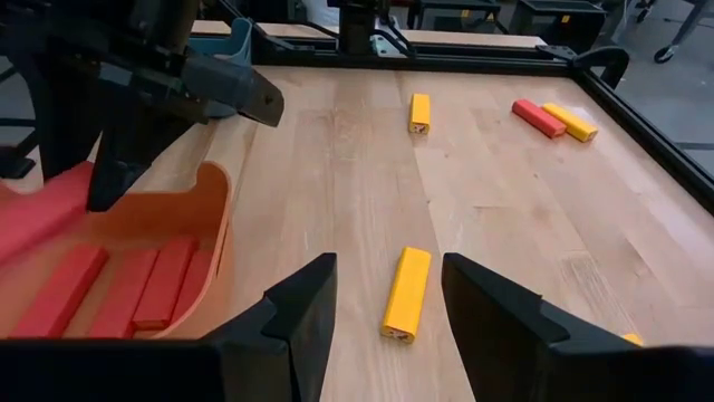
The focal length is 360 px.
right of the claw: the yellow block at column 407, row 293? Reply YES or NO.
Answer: YES
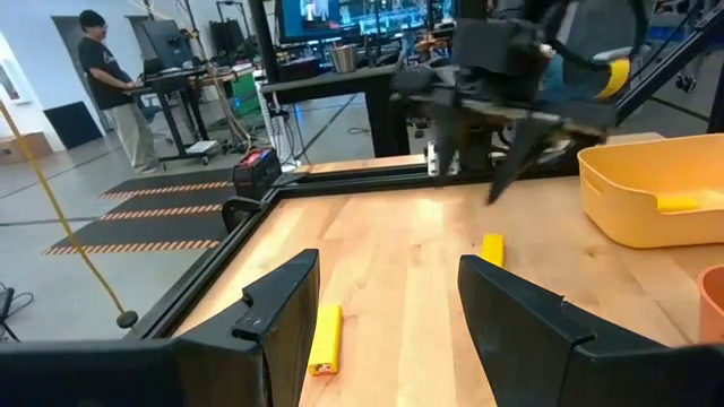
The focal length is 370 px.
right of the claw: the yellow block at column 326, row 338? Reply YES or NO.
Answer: NO
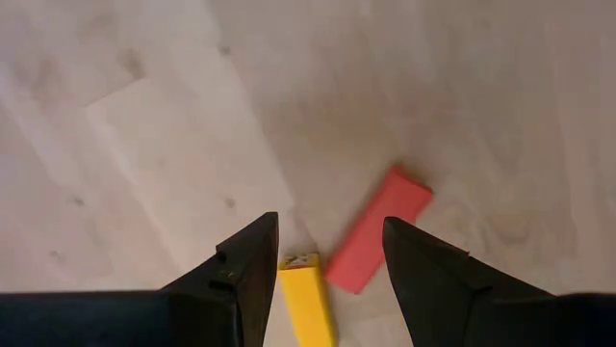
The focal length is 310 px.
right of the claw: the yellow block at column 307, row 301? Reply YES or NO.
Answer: NO
